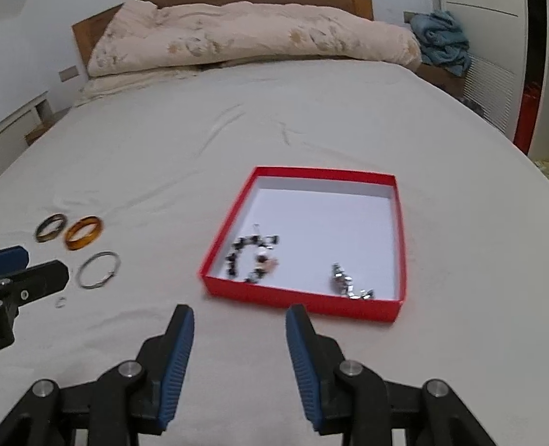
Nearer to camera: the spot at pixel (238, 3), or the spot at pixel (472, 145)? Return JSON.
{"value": "spot at pixel (472, 145)"}
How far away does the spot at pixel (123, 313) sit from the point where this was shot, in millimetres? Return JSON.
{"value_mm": 303}
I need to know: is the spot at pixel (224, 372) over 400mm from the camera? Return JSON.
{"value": false}
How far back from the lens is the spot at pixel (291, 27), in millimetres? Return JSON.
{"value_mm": 1116}
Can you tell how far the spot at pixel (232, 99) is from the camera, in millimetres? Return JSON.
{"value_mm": 859}
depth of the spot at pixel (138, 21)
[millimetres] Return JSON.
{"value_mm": 1245}
